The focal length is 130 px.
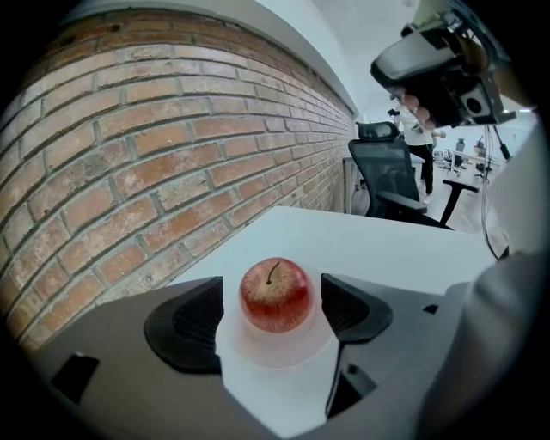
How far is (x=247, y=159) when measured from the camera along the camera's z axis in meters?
0.342

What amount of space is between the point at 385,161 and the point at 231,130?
0.920m

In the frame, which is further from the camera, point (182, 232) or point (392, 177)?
point (392, 177)

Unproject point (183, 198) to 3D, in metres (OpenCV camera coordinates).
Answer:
(-0.186, -0.040, 0.234)

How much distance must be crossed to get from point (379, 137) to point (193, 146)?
1100 millimetres

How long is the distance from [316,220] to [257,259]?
17.4 cm

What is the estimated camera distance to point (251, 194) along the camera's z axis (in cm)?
37.2

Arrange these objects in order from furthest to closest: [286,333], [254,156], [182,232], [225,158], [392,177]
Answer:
[392,177]
[254,156]
[225,158]
[182,232]
[286,333]

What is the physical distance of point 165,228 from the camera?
213 millimetres

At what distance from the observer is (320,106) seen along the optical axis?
0.690 m

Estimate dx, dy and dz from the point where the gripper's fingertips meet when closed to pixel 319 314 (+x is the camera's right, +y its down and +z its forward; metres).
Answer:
(0.049, 0.069, 0.027)

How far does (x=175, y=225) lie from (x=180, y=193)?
2.60 inches

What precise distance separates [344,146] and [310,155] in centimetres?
95.6

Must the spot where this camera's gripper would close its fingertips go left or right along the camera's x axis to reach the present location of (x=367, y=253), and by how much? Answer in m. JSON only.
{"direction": "right", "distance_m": 0.156}

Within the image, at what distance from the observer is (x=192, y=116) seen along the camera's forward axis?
21.1 cm

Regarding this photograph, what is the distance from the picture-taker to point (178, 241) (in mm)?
234

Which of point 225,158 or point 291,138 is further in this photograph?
point 291,138

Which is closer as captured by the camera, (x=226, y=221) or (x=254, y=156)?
(x=226, y=221)

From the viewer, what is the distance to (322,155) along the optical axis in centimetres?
75.0

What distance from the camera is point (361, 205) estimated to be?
173.9cm

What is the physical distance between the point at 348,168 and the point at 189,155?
1419mm

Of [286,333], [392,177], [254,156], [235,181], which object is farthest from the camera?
[392,177]

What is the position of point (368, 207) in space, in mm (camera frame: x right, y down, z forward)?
(1387, -149, 1661)

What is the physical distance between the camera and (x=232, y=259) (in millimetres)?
263

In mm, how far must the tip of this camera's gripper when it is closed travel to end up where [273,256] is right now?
140

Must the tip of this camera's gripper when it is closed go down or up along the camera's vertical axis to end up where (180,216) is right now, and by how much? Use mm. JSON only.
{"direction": "up", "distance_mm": 56}

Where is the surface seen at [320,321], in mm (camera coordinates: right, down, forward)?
(57, 128, 128)
